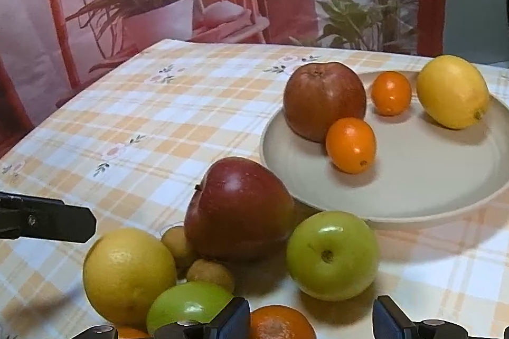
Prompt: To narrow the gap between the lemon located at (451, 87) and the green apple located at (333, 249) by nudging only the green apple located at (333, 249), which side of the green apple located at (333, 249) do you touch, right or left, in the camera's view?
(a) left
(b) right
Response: a

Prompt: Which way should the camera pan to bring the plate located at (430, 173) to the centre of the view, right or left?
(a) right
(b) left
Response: a

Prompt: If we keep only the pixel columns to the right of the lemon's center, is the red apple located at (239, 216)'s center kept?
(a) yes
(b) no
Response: b

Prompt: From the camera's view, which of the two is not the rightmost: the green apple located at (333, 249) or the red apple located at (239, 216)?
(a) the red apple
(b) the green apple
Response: a

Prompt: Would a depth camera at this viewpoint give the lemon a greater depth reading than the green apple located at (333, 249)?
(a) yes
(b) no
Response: a

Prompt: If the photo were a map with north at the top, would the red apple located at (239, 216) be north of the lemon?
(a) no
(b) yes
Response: a

